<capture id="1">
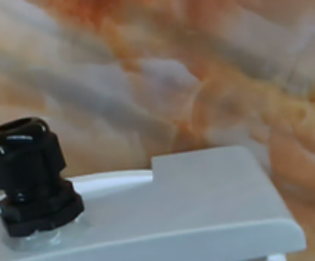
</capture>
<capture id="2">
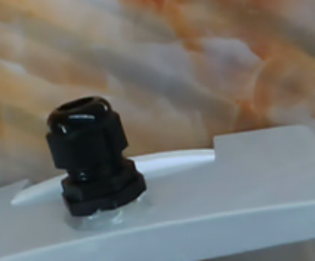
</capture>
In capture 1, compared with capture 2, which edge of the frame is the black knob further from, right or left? right
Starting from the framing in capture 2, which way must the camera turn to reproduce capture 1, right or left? right
